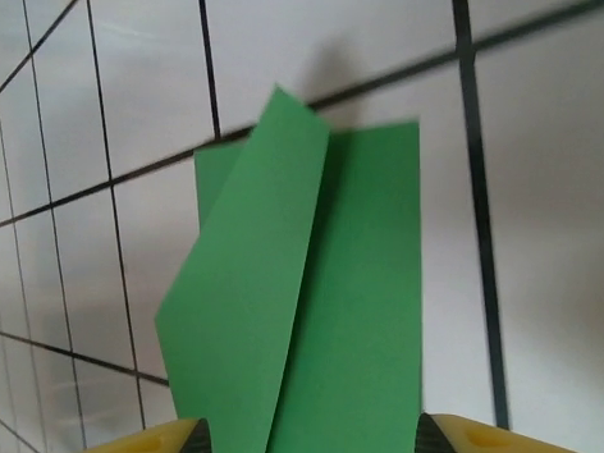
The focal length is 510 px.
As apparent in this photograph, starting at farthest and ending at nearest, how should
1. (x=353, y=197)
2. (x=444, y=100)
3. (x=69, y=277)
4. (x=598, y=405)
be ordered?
1. (x=69, y=277)
2. (x=353, y=197)
3. (x=444, y=100)
4. (x=598, y=405)

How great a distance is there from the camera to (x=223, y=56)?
18.3 centimetres

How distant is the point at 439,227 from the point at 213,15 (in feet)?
0.385

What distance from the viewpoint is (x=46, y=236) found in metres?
0.349

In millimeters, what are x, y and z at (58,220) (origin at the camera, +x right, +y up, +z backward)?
(-158, 3, -328)

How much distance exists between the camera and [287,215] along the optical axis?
5.85 inches

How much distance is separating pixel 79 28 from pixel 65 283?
157 mm

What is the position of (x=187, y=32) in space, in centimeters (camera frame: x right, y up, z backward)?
(-4.4, 7.4, -19.8)

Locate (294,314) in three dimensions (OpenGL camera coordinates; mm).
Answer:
(-2, -27, -157)

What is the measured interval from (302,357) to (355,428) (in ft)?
0.091

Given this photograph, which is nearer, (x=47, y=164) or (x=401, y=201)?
(x=401, y=201)

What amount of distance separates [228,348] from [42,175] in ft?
0.789

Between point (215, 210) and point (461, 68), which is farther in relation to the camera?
point (215, 210)

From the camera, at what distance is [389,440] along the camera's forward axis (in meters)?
0.139

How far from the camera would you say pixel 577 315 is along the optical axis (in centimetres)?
10.2

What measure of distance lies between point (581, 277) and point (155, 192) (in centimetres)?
17.7

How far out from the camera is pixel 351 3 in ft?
0.456

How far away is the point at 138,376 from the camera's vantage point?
259 mm

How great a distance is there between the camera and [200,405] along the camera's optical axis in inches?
7.20

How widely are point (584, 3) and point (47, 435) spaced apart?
44.9 centimetres

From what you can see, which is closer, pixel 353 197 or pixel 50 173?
pixel 353 197

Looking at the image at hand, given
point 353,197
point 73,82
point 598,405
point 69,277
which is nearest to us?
point 598,405

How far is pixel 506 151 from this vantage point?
110mm
